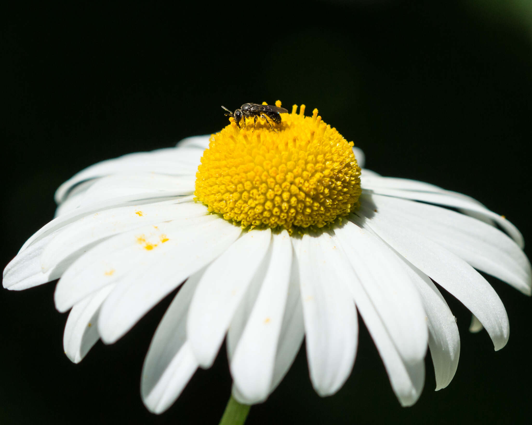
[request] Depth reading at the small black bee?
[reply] 0.072 m
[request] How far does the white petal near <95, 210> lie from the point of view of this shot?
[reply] 0.064 m
